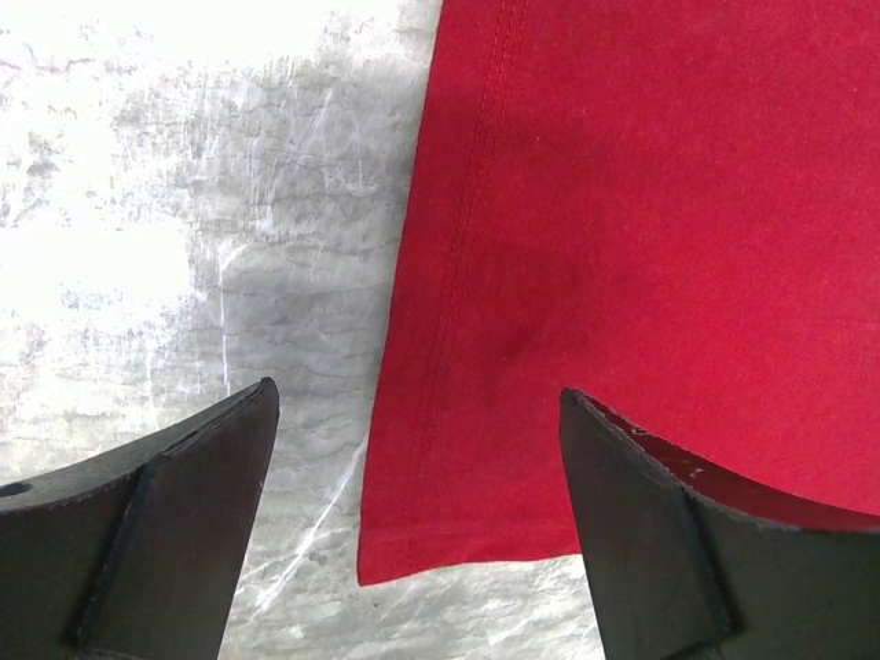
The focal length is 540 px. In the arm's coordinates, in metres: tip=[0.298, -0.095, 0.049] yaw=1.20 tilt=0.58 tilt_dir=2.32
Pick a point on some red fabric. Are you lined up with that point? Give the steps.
Red fabric: at (642, 227)
Going straight down, the gripper lands at: (390, 346)
Error right in the image ~ 0.090 m
Error up in the image ~ 0.038 m
Image right, in the arm's axes = (cos(yaw), sin(yaw)) = (cos(1.20), sin(1.20)) = (0.362, 0.932)
Image up, in the arm's axes = (-sin(yaw), cos(yaw)) = (-0.932, 0.362)
Move = error right * image right + error up * image up = 0.090 * (0.362, 0.932) + 0.038 * (-0.932, 0.362) = (-0.003, 0.098) m
Target = tip + move = (0.298, -0.095) + (-0.003, 0.098) = (0.295, 0.003) m
Length of the move = sqrt((-0.003)**2 + 0.098**2) = 0.098 m
Lined up (within 0.02 m)? 0.098 >= 0.02, so no
